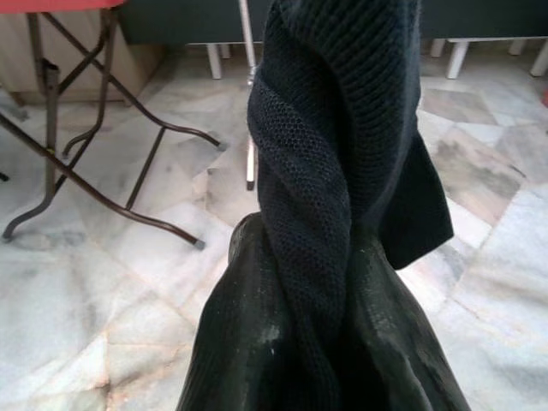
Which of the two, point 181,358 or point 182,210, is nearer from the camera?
point 181,358

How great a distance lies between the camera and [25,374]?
0.74m

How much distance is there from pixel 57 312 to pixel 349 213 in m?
0.98

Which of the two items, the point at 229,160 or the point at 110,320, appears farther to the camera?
the point at 229,160

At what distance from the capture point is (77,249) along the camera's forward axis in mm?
948

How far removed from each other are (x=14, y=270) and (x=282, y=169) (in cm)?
112.5

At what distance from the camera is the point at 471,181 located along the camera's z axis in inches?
42.74

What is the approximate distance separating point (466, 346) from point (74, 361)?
0.86 meters

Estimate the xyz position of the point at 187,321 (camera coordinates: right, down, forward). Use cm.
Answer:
(-21.6, 26.9, 80.2)

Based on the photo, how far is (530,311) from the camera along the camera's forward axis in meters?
0.80

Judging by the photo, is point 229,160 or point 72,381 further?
point 229,160

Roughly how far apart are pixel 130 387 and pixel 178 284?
0.24 metres

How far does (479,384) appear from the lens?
2.318 ft

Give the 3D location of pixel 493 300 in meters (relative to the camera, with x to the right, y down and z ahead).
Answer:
(0.513, 0.224, 0.823)

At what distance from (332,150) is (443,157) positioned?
1248mm

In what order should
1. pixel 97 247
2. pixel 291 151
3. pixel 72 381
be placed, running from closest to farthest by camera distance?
pixel 291 151, pixel 72 381, pixel 97 247

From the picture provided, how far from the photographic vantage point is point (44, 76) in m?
0.70

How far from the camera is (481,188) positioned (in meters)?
1.06

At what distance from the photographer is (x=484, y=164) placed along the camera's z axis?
1.14m

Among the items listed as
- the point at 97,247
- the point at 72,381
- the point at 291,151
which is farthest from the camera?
the point at 97,247

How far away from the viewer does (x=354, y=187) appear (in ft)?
0.23

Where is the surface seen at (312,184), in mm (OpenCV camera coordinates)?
(6, -4, 59)

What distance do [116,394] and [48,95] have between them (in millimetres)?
651
